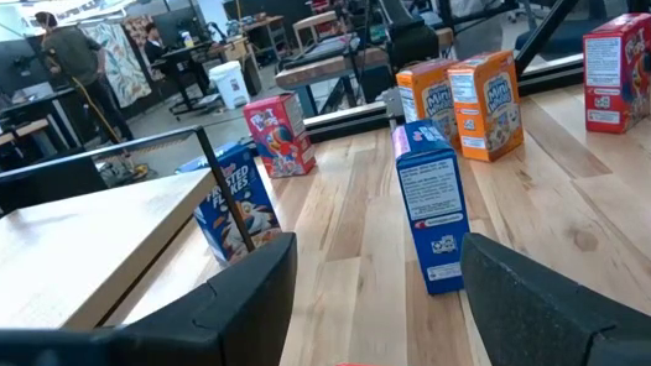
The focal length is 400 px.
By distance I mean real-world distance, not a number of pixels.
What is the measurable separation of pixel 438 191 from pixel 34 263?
0.831 feet

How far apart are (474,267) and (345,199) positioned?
42.9 centimetres

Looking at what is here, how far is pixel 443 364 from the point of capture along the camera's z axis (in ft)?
0.870

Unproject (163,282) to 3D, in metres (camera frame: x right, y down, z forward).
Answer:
(-0.186, 0.116, 0.474)

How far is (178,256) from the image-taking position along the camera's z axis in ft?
1.705

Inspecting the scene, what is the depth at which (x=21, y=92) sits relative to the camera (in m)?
3.556

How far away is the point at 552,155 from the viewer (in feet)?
1.526

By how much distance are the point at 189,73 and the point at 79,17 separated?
112.6 centimetres

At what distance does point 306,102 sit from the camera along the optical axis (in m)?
1.934

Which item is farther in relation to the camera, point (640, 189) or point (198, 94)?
point (198, 94)

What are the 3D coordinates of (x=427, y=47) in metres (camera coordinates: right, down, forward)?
(0.168, -0.222, 0.647)

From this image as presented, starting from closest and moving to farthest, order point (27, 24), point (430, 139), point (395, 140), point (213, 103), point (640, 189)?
point (430, 139) < point (395, 140) < point (640, 189) < point (27, 24) < point (213, 103)

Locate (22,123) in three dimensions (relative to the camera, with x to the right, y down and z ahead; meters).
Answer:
(-2.463, -0.489, 3.384)

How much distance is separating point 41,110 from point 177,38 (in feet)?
4.950

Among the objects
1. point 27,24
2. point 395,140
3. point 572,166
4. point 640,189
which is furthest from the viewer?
point 27,24

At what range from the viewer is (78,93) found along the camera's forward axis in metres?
3.715

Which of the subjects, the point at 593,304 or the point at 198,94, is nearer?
the point at 593,304

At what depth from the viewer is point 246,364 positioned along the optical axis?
0.230 feet

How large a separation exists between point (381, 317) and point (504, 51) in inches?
13.89

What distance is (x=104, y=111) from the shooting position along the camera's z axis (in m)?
3.861

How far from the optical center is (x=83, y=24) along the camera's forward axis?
12.451 feet

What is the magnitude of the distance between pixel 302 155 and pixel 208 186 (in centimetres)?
34.2

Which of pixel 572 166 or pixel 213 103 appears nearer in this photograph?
pixel 572 166
